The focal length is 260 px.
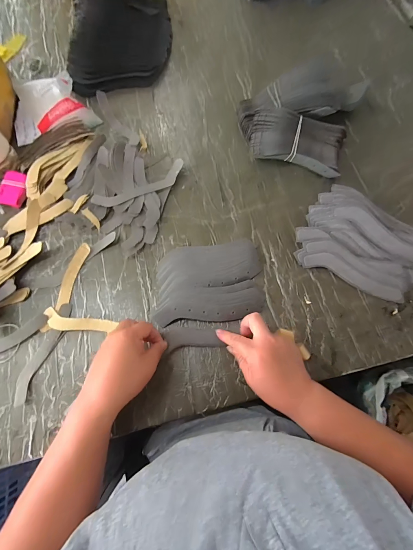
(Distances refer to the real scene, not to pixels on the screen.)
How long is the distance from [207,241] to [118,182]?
7.96 inches

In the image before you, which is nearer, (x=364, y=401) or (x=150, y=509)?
(x=150, y=509)

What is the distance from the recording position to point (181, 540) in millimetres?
190

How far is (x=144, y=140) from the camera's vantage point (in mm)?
528

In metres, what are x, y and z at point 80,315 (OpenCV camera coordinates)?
(-0.202, 0.066, 0.418)

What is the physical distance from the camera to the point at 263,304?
41.4 centimetres

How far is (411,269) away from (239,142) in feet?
1.266

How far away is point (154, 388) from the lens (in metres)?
0.380

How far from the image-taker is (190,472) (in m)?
0.235

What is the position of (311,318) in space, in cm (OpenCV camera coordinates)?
(16.6, 6.9, 40.9)

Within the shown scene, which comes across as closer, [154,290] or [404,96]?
[154,290]

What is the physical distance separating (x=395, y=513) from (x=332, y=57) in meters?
0.814

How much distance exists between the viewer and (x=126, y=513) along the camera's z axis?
0.711 ft

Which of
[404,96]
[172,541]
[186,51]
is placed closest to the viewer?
[172,541]

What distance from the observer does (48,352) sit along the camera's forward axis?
39.9 centimetres

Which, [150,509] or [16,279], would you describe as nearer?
[150,509]

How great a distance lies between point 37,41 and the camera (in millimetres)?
618

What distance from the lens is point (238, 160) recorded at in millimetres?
513

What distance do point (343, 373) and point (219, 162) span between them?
1.402 ft

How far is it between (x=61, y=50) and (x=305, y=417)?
0.892 meters

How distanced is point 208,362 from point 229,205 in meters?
0.280

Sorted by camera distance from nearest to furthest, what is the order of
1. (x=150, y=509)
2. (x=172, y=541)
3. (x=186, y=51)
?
(x=172, y=541) → (x=150, y=509) → (x=186, y=51)

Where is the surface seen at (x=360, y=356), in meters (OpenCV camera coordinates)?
(0.230, 0.123, 0.388)
